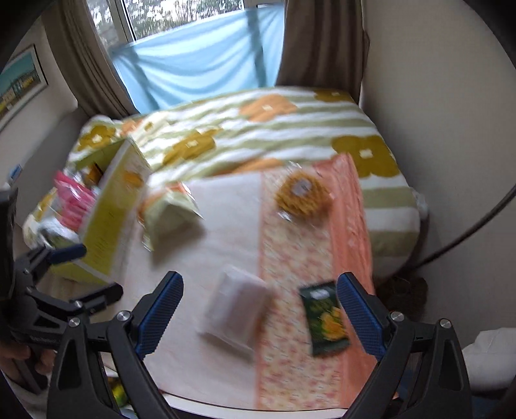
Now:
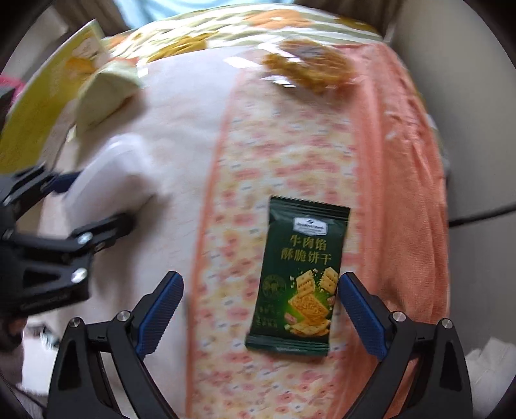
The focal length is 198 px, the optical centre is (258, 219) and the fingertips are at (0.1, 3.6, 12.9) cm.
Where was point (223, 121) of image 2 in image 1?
[259, 244]
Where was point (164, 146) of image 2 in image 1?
[229, 259]
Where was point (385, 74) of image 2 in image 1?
[349, 193]
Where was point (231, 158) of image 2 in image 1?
[268, 265]
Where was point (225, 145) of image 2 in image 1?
[264, 258]
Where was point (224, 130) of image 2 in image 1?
[261, 249]
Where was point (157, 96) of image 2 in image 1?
[211, 222]
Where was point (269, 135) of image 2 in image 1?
[286, 251]
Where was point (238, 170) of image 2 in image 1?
[272, 271]
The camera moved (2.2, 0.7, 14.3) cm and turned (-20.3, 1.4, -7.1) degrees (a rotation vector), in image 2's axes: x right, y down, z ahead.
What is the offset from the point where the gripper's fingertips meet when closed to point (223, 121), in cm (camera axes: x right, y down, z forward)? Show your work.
Match in image 1: (259, 244)
Lens distortion: too large to triangulate
Depth by eye ≈ 12.4 cm
Right of the camera ≈ -2.4 cm
Down from the camera ≈ -6.8 cm
From the fingertips = (right, down, depth) − fingertips = (-2.4, -6.8, 12.4) − (0.1, 3.6, 12.9) = (-2.5, -10.4, -0.5) cm
If I closed now, would that point be between the fingertips? no
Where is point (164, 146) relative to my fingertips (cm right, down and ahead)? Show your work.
Match in image 1: (229, 259)
Lens distortion: too large to triangulate
Depth by eye ≈ 12.2 cm
Right of the camera ≈ -6.6 cm
Down from the camera ≈ -5.2 cm
From the fingertips = (right, down, depth) − fingertips = (-6.6, -5.2, 12.2) − (0.1, 3.6, 12.9) = (-6.7, -8.8, -0.7) cm
If I closed now, would that point be between the fingertips? no
